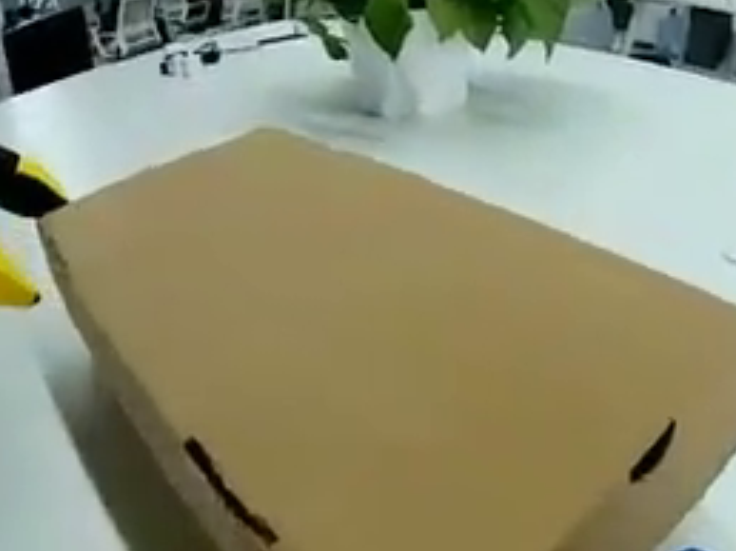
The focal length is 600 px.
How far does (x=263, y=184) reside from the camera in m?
0.269

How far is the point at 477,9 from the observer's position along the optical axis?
55.1 centimetres

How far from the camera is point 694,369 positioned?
0.442 feet

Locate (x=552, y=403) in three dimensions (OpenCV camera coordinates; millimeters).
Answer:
(42, 29, 131)

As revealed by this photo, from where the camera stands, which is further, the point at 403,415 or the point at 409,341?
the point at 409,341

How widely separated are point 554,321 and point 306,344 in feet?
0.223

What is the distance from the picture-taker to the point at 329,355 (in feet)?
0.517

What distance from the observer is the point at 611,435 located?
0.121 meters

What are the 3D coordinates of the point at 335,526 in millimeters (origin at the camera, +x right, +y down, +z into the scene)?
(-7, 49, 110)

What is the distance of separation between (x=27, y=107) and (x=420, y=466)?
1375 mm

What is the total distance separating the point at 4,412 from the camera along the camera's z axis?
11.55 inches

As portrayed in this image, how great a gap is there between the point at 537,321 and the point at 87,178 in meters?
0.608

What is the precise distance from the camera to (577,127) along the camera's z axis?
0.609 metres

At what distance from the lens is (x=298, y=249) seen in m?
0.211

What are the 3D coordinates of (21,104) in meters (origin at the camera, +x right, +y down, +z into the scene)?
(-0.828, -0.413, 1.217)

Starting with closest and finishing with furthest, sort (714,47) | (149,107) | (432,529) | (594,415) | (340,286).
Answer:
1. (432,529)
2. (594,415)
3. (340,286)
4. (149,107)
5. (714,47)

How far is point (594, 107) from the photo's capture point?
0.680 meters

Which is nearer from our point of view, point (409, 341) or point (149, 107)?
point (409, 341)

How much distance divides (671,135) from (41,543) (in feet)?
2.137

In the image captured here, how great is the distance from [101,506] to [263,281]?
135 mm

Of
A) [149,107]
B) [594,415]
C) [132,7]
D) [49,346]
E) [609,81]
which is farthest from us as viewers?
[132,7]

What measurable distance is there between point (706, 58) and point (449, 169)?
14.073 feet

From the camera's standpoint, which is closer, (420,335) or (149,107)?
(420,335)
